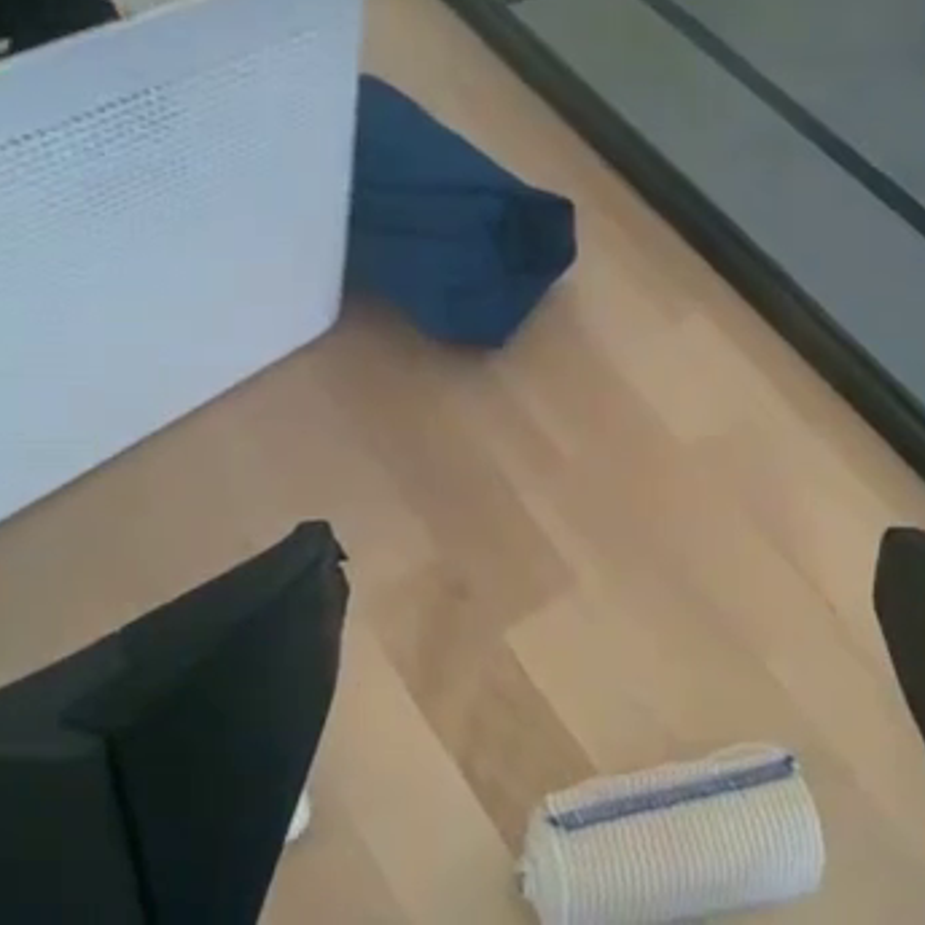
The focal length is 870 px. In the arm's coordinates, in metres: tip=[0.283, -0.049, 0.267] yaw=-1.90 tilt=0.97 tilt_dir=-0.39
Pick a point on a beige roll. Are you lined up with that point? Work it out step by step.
Beige roll: pixel (678, 832)
Spot straight below the gripper: (493, 887)
Offset right in the picture: about 0.064 m
Offset up in the picture: about 0.012 m
Picture right, in the arm's axes = (cos(yaw), sin(yaw)) = (cos(-1.90), sin(-1.90)) = (-0.323, -0.946)
Picture up, in the arm's axes = (-sin(yaw), cos(yaw)) = (0.946, -0.323)
Move = offset right * picture right + offset up * picture up = 0.064 * (-0.323, -0.946) + 0.012 * (0.946, -0.323) = (-0.009, -0.064) m
New position = tip + move = (0.283, -0.049) + (-0.009, -0.064) = (0.274, -0.113) m
Length of the move = sqrt((-0.009)^2 + (-0.064)^2) = 0.065 m
Lined up (within 0.02 m)? 0.065 >= 0.02, so no
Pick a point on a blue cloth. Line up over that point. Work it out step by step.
Blue cloth: pixel (455, 227)
Spot straight below the gripper: (493, 887)
Offset right in the picture: about -0.031 m
Offset up in the picture: about 0.311 m
Picture right, in the arm's axes = (cos(yaw), sin(yaw)) = (cos(-1.90), sin(-1.90)) = (-0.323, -0.946)
Picture up, in the arm's axes = (-sin(yaw), cos(yaw)) = (0.946, -0.323)
Move = offset right * picture right + offset up * picture up = -0.031 * (-0.323, -0.946) + 0.311 * (0.946, -0.323) = (0.304, -0.071) m
New position = tip + move = (0.283, -0.049) + (0.304, -0.071) = (0.587, -0.120) m
Length of the move = sqrt(0.304^2 + (-0.071)^2) = 0.312 m
Lined up before moving (within 0.02 m)? 0.312 >= 0.02, so no
